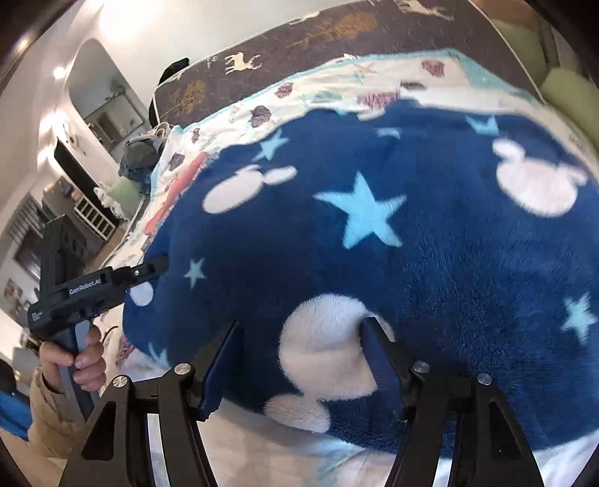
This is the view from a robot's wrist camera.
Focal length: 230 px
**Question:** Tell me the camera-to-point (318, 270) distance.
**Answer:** 12.0cm

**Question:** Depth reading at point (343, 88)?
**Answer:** 55.6cm

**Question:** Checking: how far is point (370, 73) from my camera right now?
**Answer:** 52.2cm

